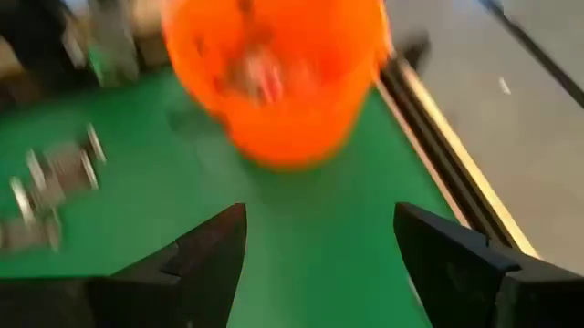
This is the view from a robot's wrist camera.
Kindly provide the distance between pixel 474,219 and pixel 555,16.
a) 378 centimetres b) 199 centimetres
b)
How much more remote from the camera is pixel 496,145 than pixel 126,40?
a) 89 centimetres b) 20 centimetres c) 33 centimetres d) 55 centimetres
a)
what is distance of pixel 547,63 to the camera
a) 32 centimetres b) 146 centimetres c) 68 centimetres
b)
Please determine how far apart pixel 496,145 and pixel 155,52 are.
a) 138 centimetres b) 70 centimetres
a)
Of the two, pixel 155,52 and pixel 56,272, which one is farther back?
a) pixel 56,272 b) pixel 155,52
b)
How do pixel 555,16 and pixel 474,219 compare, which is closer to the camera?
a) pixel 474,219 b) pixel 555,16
a)
